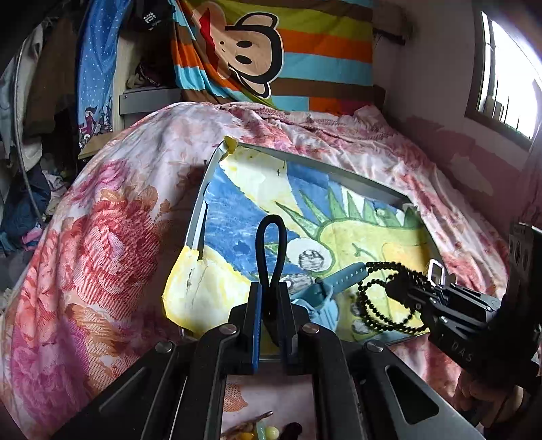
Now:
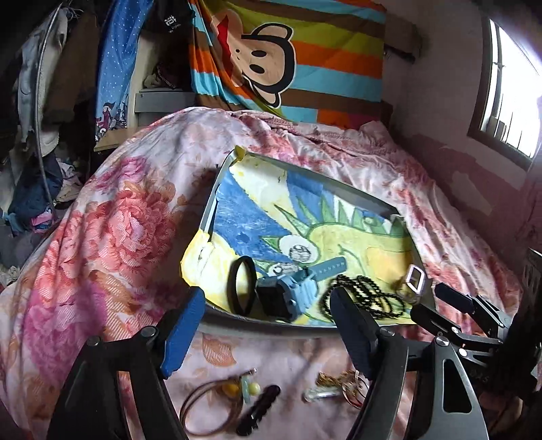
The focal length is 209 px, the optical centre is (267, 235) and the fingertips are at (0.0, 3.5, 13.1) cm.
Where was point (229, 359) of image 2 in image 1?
[238, 402]
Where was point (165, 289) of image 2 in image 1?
[152, 319]
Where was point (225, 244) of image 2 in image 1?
[220, 259]
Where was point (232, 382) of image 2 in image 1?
[246, 432]
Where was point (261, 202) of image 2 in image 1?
[259, 200]
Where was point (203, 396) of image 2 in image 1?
out of view
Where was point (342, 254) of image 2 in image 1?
[358, 255]
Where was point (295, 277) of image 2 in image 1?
[309, 292]
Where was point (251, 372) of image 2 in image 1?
[266, 415]
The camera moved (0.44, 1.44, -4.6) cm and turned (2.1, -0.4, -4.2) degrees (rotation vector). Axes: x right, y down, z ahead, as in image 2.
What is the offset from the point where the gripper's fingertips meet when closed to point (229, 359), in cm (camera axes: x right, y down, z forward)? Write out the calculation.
Match in image 1: (238, 402)
Lens distortion: too large to triangulate
Estimated depth ≈ 15.3 cm
Right of the camera ≈ -3.3 cm
Down from the camera ≈ 10.6 cm
Offset = (right, down, depth) − fingertips = (-3.3, 10.6, 15.3) − (0.0, 3.5, 13.1) = (-3.3, 7.1, 2.2) cm
If I closed now, would that point be between the fingertips? no
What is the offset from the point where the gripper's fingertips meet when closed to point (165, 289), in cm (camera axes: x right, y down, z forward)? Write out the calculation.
Match in image 1: (152, 319)
Lens distortion: too large to triangulate
Estimated depth ≈ 19.1 cm
Right of the camera ≈ -10.5 cm
Down from the camera ≈ 5.5 cm
Offset = (right, down, depth) − fingertips = (-10.5, 5.5, 19.1) − (0.0, 3.5, 13.1) = (-10.5, 2.0, 6.0) cm
If I closed now, would that point be between the fingertips? no
